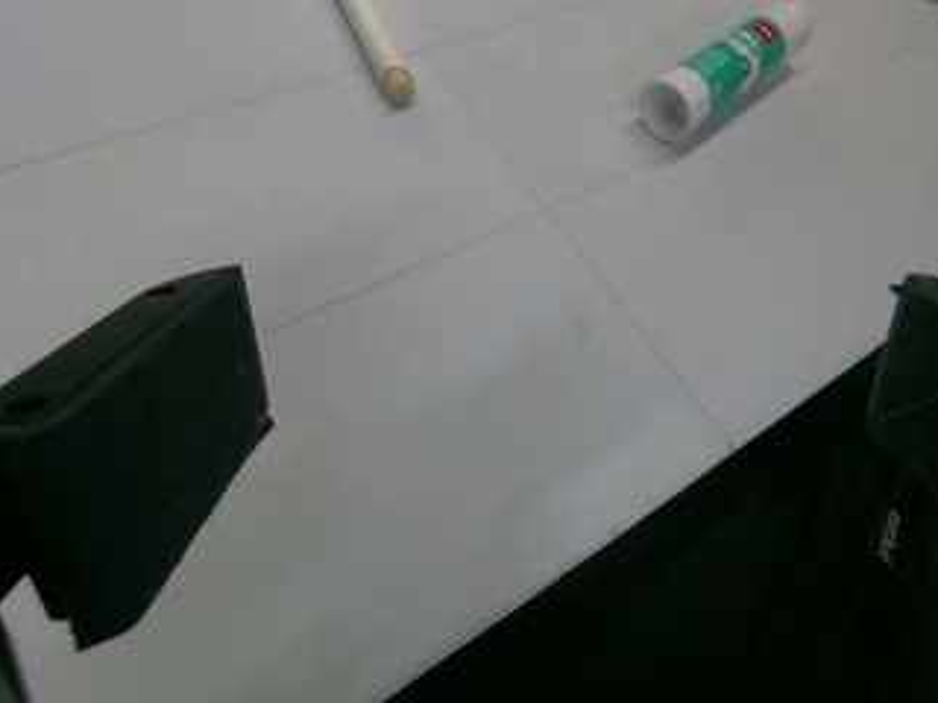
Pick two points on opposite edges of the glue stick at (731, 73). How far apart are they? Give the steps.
Physical span ~ 2.2 cm
Edge pixels: (712, 45), (743, 91)
Span in the image = sqrt((743 - 712)**2 + (91 - 45)**2) = 55 px
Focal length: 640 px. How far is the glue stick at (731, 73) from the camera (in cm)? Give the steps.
Distance from the camera = focal length * physical span / span in the image = 640 * 2.2 / 55 = 25.6 cm
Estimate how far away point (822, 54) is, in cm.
31.0
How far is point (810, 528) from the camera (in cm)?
24.2
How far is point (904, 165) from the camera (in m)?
0.284
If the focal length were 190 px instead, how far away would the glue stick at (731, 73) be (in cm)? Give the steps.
Distance from the camera = focal length * physical span / span in the image = 190 * 2.2 / 55 = 7.6 cm
